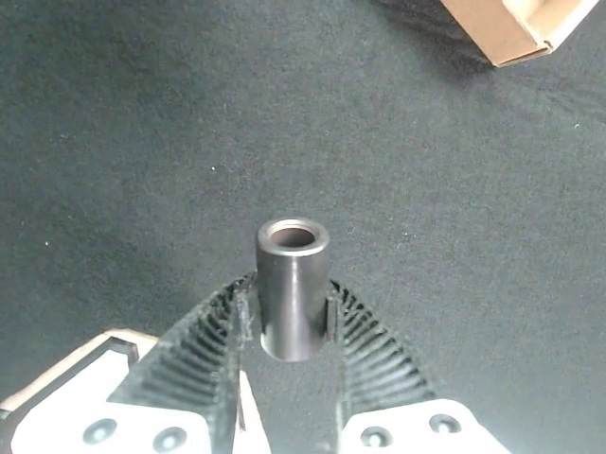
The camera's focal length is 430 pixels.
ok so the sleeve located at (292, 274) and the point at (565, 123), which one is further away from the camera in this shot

the point at (565, 123)

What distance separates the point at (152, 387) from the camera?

Estimated at 8.6 centimetres.

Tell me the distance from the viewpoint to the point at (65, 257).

Somewhere near 21.1 centimetres.

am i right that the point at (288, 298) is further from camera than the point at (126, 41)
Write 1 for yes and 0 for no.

0

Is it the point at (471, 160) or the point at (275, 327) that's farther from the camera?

The point at (471, 160) is farther.

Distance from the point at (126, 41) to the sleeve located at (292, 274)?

They're about 15.9 centimetres apart.

